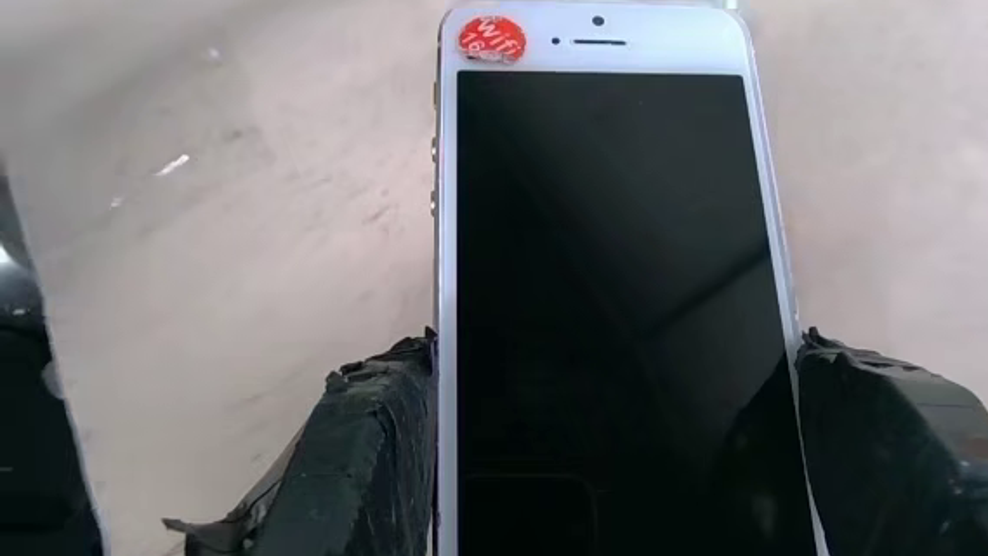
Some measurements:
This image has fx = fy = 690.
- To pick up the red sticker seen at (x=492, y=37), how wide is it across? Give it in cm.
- 1.1 cm
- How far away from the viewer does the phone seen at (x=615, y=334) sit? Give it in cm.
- 9.8 cm
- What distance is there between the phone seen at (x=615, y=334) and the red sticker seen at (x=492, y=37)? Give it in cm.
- 5.5 cm
